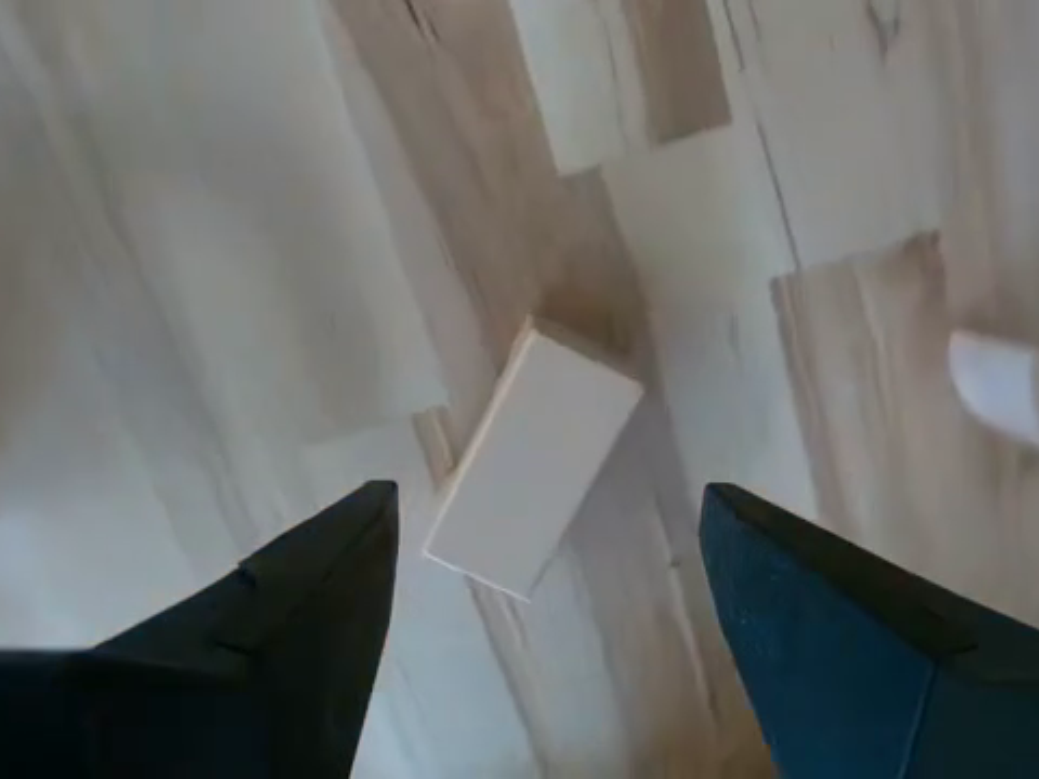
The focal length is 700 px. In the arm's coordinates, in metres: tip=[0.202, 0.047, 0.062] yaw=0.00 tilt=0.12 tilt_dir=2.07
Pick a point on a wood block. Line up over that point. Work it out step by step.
Wood block: pixel (563, 403)
Spot straight below the gripper: (556, 423)
Offset right in the image ~ 0.001 m
Offset up in the image ~ 0.005 m
Image right, in the arm's axes = (cos(yaw), sin(yaw)) = (cos(0.00), sin(0.00)) = (1.000, 0.000)
Image up, in the arm's axes = (-sin(yaw), cos(yaw)) = (0.000, 1.000)
Move = offset right * image right + offset up * image up = 0.001 * (1.000, 0.000) + 0.005 * (0.000, 1.000) = (0.001, 0.005) m
Goal = tip + move = (0.202, 0.047) + (0.001, 0.005) = (0.203, 0.052) m
Distance to move = sqrt(0.001**2 + 0.005**2) = 0.005 m
Lined up to begin with (within 0.02 m)? 0.005 < 0.02, so yes
